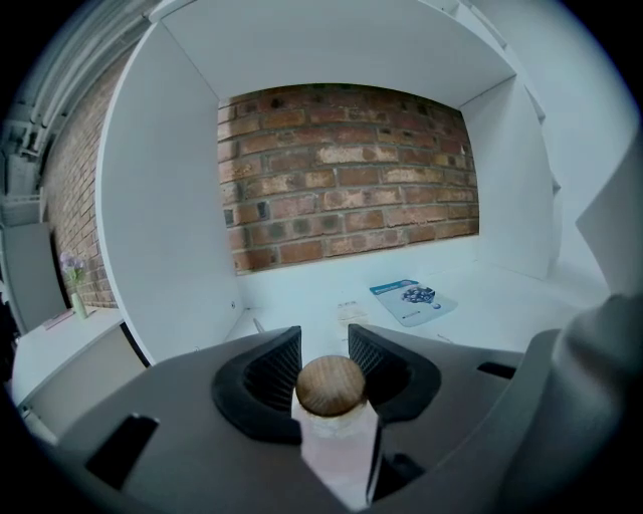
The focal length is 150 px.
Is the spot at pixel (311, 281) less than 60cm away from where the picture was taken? yes
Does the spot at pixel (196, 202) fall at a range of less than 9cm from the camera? no
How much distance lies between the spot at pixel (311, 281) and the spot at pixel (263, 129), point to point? Looks like 40.0cm.
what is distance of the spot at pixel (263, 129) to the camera I'd estimate 30.6cm.
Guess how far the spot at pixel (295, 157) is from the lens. 33.4cm from the camera.
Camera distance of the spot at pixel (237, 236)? Looks like 35.7cm.
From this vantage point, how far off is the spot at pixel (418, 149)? I'd say 35.7cm.
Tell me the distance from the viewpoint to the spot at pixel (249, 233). Looks like 36.0cm.
